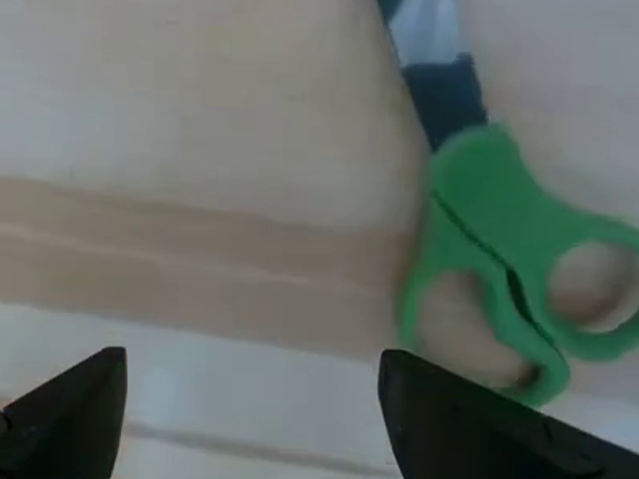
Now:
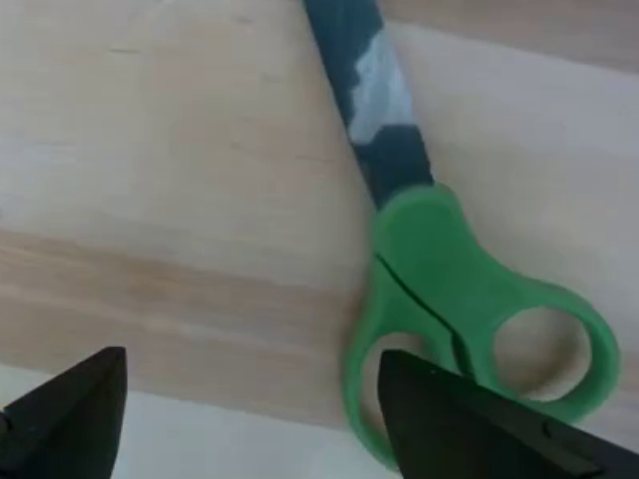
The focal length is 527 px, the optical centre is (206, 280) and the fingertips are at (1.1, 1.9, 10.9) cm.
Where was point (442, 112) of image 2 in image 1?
[496, 49]
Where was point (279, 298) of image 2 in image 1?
[333, 238]
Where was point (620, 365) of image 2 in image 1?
out of view
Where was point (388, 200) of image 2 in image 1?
[443, 142]
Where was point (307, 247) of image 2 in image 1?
[361, 187]
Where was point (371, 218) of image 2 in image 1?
[426, 159]
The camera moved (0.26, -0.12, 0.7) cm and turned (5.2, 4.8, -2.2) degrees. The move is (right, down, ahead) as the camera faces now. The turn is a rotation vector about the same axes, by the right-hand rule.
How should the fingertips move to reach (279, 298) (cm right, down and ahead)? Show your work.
Match in image 1: (333, 238)
Lens distortion: small
Corrected for the turn = (333, 238) rotated by (-5.2, -4.8, 2.2) degrees = (287, 290)
Parallax in x = 287 - 279 = 8 px, too small to triangulate
Depth by eye ≈ 11.9 cm
Right of the camera = (x - centre x) · depth / focal length = (279 - 206) · 11.9 / 527 = 1.6 cm
Down from the camera = (y - centre y) · depth / focal length = (298 - 280) · 11.9 / 527 = 0.4 cm
Offset = (right, down, depth) - fingertips = (1.6, 0.4, 11.9) - (1.1, 1.9, 10.9) = (0.5, -1.5, 1.0) cm
Between the fingers? maybe
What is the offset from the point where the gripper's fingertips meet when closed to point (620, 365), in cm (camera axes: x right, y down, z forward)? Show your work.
Match in image 1: out of view, so can't triangulate
Depth by eye ≈ 12.1 cm
Right of the camera = (x - centre x) · depth / focal length = (620 - 206) · 12.1 / 527 = 9.5 cm
Down from the camera = (y - centre y) · depth / focal length = (365 - 280) · 12.1 / 527 = 2.0 cm
Offset = (right, down, depth) - fingertips = (9.5, 2.0, 12.1) - (1.1, 1.9, 10.9) = (8.4, 0.1, 1.2) cm
Between the fingers? no
